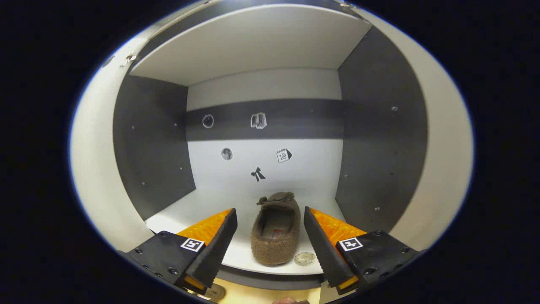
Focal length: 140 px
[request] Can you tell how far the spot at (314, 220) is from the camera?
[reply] 110 millimeters.
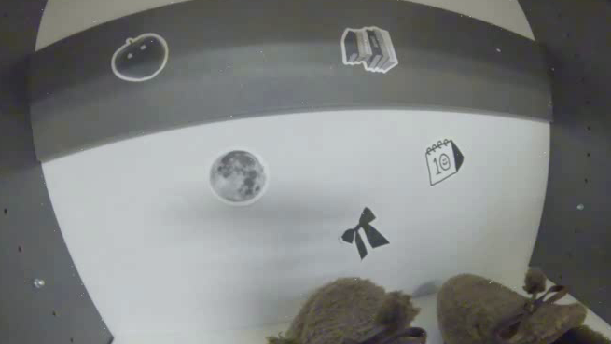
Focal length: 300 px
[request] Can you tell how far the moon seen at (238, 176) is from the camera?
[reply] 221 millimeters.
